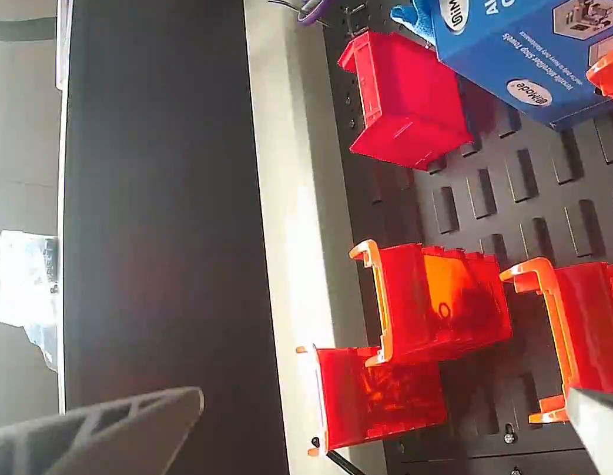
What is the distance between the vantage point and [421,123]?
552 millimetres

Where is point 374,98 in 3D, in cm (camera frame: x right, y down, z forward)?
(6.3, -13.3, 54.1)

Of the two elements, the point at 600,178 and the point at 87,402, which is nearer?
the point at 600,178

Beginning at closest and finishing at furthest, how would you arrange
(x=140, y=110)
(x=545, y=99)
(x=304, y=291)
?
1. (x=545, y=99)
2. (x=140, y=110)
3. (x=304, y=291)

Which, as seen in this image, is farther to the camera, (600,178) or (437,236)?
(437,236)

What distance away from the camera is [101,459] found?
3.47 inches

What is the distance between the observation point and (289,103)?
1.12m

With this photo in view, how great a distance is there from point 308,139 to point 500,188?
21.15 inches

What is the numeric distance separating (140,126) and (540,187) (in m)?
0.55

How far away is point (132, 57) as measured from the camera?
841 mm

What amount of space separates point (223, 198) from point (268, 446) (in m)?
0.36

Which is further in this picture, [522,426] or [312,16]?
[312,16]

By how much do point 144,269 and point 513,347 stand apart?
1.530 ft

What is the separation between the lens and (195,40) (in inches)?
36.50

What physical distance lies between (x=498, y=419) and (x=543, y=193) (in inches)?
8.99

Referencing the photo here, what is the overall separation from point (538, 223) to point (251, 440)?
1.553 ft

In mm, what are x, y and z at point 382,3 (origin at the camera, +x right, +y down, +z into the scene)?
(97, -312, 744)

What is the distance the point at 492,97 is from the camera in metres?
0.59

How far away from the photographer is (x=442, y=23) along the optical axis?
386 mm

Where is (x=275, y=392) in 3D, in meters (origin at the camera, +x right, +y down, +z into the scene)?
(-0.046, 0.220, 0.810)

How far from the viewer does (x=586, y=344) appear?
0.33 metres

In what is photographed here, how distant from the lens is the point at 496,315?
523 mm

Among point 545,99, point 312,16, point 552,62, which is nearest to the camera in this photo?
point 552,62
